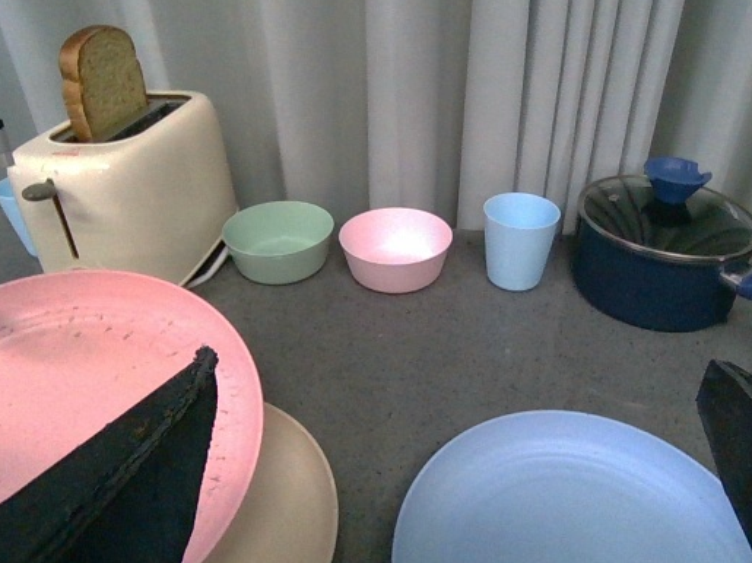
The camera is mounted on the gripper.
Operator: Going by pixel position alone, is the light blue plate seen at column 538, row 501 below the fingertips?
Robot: Yes.
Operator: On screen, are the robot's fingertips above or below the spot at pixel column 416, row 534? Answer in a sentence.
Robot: The robot's fingertips appear above the spot at pixel column 416, row 534 in the photo.
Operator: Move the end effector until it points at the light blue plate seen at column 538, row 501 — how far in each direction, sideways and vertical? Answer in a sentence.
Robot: The offset is 3.1 inches to the right and 10.6 inches down.
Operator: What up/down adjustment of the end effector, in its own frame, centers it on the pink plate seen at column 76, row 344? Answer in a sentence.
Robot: For the arm to point straight at the pink plate seen at column 76, row 344, its up/down shift in the end effector's frame is 6.8 inches down.
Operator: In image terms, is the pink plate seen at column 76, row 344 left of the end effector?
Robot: Yes.
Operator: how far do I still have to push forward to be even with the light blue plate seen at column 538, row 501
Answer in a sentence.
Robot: The light blue plate seen at column 538, row 501 is 6.8 inches ahead.
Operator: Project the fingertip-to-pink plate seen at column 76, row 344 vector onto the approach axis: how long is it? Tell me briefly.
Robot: Approximately 8.5 inches.
